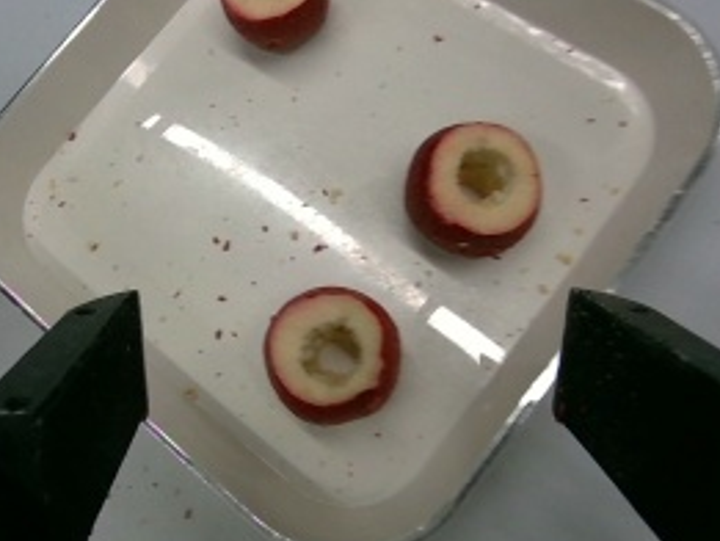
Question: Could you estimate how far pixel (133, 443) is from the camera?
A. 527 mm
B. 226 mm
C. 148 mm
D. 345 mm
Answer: C

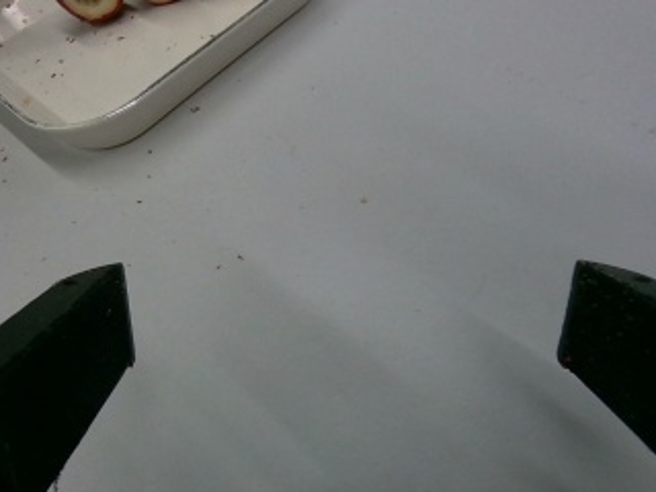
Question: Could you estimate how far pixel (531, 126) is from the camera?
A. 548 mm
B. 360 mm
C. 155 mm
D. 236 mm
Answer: C

